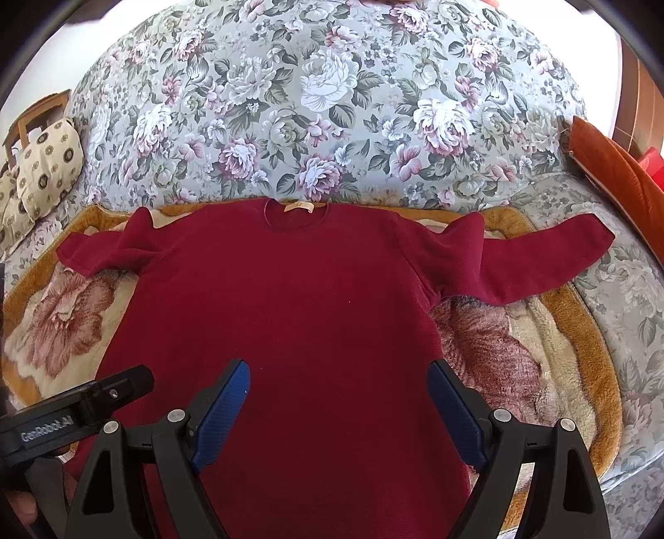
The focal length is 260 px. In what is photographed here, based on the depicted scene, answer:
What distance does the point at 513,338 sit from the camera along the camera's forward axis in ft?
0.749

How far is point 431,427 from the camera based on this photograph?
0.506ft

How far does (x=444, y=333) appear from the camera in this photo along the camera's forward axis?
24.0 centimetres

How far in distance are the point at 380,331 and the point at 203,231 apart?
0.296 meters

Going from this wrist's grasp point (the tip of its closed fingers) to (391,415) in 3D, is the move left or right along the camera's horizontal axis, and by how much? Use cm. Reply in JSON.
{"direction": "right", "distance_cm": 4.2}

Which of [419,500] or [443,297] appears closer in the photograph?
[419,500]

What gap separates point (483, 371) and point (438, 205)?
1.096 feet

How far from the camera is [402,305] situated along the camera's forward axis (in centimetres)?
24.0

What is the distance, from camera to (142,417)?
0.159m

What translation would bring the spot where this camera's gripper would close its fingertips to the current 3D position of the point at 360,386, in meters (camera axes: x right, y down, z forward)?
(0.019, 0.036, 0.062)

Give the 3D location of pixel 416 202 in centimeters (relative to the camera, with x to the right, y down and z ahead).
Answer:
(15.2, -17.0, 43.5)

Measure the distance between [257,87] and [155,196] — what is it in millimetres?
315

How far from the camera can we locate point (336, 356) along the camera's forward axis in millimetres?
212

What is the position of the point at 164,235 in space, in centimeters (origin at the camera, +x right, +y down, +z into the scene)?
(-27.3, -9.5, 34.0)

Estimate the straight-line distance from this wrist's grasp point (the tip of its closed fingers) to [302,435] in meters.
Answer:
0.078

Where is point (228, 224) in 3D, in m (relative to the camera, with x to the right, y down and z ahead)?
(-0.163, -0.107, 0.360)

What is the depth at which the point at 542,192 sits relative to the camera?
34.8 cm

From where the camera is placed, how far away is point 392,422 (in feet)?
0.549

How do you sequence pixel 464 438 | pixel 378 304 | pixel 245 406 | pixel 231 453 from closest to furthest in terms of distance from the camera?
pixel 464 438 → pixel 231 453 → pixel 245 406 → pixel 378 304

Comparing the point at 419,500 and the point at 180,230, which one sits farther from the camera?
the point at 180,230

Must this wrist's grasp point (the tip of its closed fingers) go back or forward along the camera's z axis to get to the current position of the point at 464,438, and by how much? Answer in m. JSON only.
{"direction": "back", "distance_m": 0.058}

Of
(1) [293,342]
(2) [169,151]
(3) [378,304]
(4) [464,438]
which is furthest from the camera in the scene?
(2) [169,151]

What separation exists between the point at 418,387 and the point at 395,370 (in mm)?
25

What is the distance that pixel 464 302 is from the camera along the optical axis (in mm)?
265

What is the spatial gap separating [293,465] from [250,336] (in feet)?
0.395

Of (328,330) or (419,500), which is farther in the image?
(328,330)

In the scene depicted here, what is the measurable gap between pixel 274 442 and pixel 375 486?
78 mm
